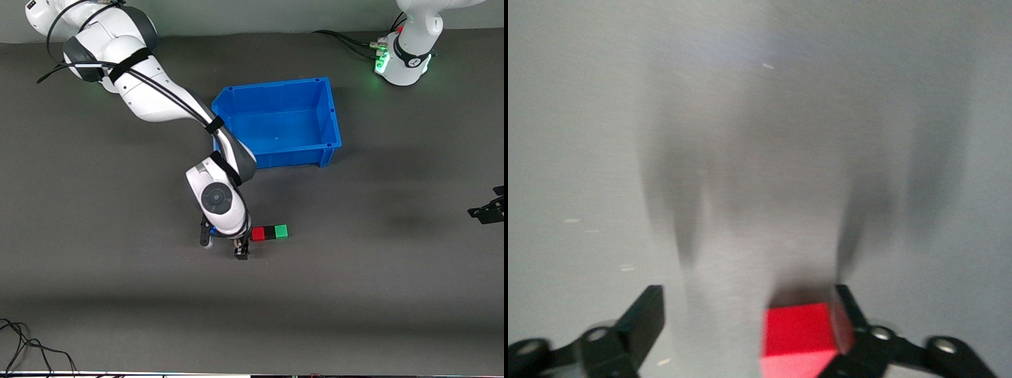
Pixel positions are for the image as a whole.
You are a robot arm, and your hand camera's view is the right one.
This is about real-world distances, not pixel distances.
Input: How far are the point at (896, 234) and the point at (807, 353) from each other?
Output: 75 millimeters
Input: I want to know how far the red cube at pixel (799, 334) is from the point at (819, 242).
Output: 47 millimeters
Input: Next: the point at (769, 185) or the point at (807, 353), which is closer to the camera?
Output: the point at (807, 353)
